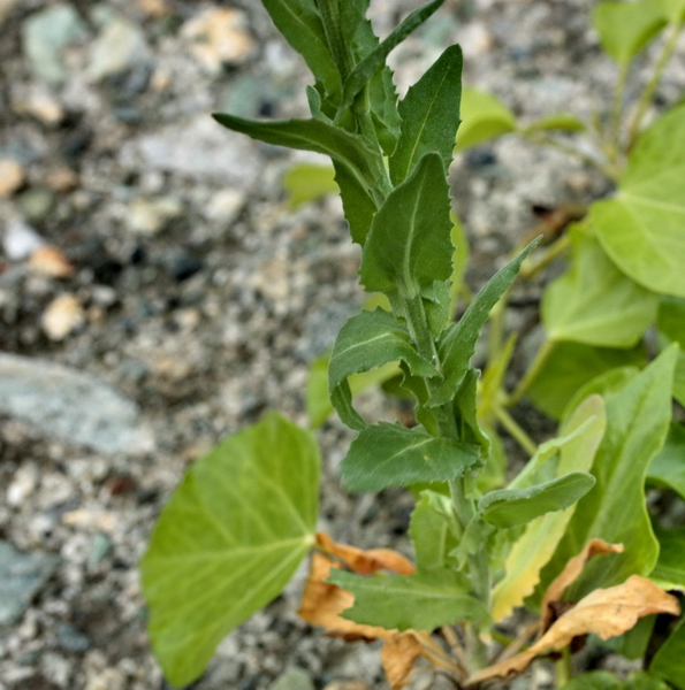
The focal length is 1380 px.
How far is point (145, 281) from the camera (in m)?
0.295
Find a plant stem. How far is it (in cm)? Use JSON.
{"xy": [531, 373], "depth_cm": 24.7}
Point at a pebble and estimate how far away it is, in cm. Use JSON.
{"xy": [219, 38], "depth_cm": 34.2}
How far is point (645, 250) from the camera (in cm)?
22.8
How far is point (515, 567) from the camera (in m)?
0.197
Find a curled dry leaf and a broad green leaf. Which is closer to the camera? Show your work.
Curled dry leaf: pixel (572, 576), depth ≈ 19.0 cm
Broad green leaf: pixel (228, 541), depth ≈ 22.1 cm
Comparison: 19.0 < 22.1
Answer: curled dry leaf
